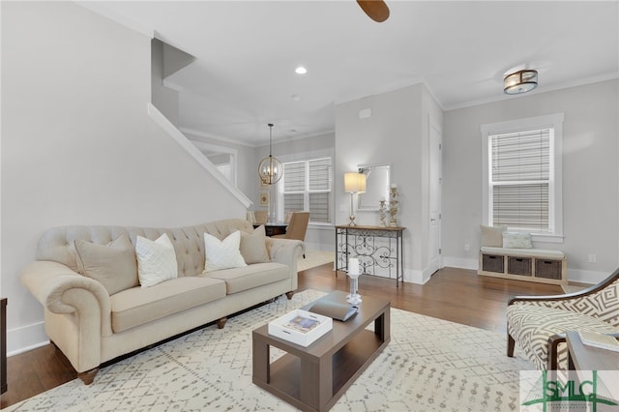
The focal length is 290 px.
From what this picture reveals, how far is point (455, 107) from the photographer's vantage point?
5.00 metres

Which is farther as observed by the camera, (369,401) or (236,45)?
(236,45)

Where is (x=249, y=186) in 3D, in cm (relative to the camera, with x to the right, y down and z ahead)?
(-172, -56, 813)

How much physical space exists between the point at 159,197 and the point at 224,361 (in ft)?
6.16

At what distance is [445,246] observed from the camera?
5.12 meters

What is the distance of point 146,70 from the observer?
300 centimetres

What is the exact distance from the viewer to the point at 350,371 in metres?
1.79

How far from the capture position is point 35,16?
2338 mm

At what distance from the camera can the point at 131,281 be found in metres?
2.30

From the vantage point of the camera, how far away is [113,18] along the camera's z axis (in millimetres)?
2740

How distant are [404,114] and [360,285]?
101 inches

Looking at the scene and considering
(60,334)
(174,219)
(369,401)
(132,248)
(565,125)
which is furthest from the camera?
(565,125)

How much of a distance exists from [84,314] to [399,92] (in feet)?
14.3

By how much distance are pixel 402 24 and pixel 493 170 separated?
10.1 feet

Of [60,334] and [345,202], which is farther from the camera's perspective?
[345,202]

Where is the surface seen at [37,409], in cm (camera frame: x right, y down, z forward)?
(-149, 111, 156)

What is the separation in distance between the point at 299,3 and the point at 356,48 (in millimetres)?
966

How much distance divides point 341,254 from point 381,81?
2859 mm

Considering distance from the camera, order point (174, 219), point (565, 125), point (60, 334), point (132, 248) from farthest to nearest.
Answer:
point (565, 125), point (174, 219), point (132, 248), point (60, 334)

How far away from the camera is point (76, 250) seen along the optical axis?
206 centimetres

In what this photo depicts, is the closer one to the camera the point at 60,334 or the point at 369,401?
the point at 369,401

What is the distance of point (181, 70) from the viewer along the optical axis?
12.6ft

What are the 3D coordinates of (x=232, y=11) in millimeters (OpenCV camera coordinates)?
(-715, -1813, 2662)
